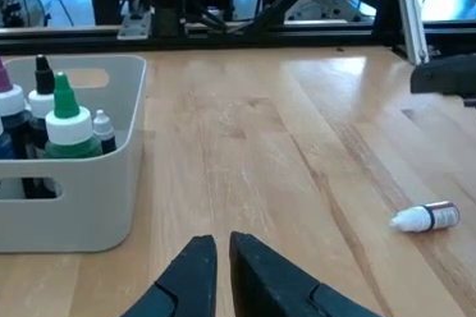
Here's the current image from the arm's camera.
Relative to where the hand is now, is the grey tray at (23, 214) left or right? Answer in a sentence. With the gripper as reference, the grey tray at (23, 214) sits to the left.
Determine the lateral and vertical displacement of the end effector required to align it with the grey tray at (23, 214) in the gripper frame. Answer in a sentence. The gripper should go 0.112 m to the left and 0.062 m down.
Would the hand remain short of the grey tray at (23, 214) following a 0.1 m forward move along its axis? yes
